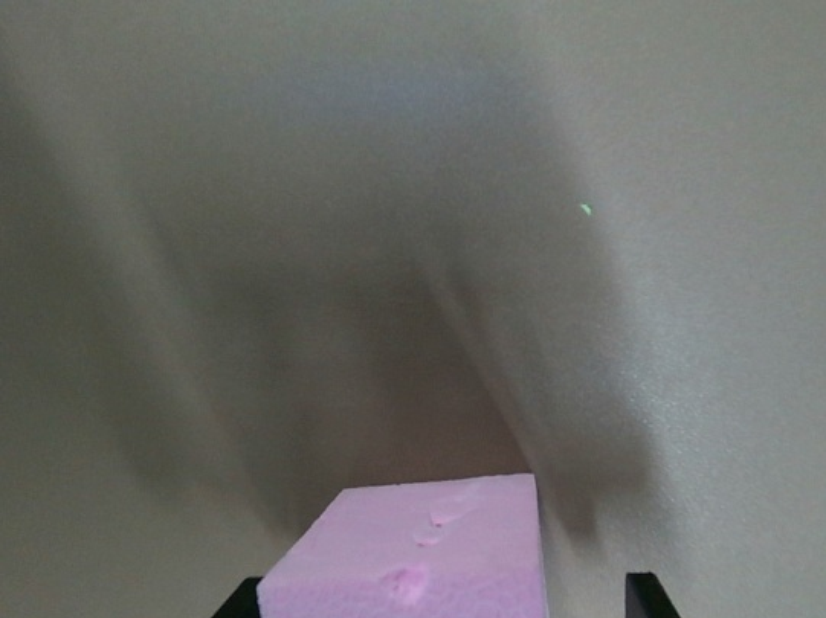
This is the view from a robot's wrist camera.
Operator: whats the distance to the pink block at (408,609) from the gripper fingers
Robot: About 0.05 m.
